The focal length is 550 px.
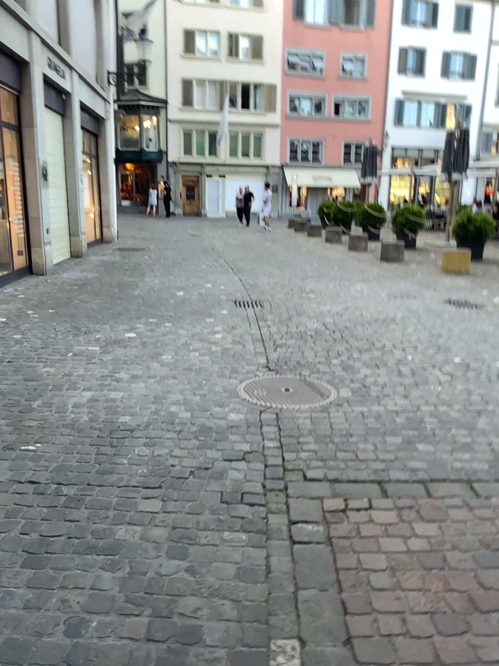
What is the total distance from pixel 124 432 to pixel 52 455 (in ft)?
1.45

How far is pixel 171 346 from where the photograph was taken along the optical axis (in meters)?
4.97

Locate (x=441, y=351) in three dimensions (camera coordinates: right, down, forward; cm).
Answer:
(169, 22, 483)

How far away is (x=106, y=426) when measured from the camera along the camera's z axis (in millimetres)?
3207

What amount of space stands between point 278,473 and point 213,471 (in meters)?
0.32

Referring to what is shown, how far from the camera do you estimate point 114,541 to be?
84.2 inches

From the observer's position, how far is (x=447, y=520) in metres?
2.33

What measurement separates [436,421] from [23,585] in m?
2.44

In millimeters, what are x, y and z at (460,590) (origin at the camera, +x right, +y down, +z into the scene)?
(732, 915, 1908)

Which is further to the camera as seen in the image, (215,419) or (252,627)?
(215,419)

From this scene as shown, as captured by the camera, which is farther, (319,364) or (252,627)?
(319,364)

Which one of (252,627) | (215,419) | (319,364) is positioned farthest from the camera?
(319,364)

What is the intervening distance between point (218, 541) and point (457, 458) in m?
1.42

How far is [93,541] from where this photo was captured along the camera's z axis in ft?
7.00

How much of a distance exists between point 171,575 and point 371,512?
92cm

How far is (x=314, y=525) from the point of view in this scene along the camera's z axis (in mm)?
2301

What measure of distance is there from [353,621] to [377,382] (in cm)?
246

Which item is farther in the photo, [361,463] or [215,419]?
[215,419]

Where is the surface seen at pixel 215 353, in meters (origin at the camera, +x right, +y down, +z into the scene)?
(-0.29, 0.25, 4.81)

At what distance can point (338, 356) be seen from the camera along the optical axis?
476 centimetres

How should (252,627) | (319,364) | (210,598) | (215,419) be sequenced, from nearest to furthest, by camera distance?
(252,627), (210,598), (215,419), (319,364)

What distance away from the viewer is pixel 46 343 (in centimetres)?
486

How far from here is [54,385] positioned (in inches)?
151
